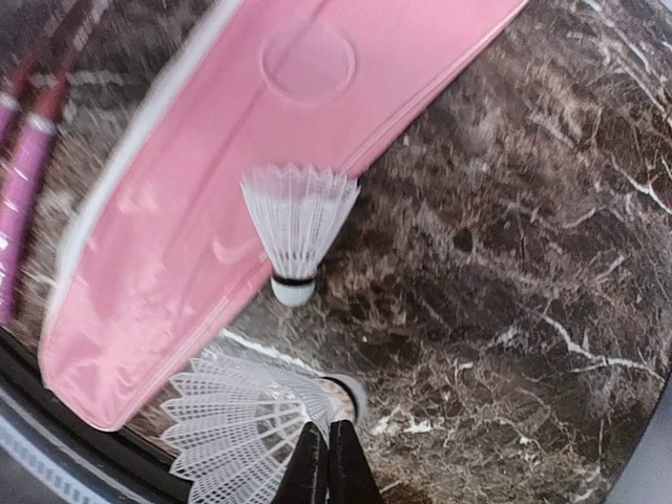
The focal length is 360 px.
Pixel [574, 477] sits 23.3 cm from the camera.
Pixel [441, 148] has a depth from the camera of 23.6 cm.
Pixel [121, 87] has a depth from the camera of 23.1 cm.
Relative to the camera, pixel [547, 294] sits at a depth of 23.6 cm.
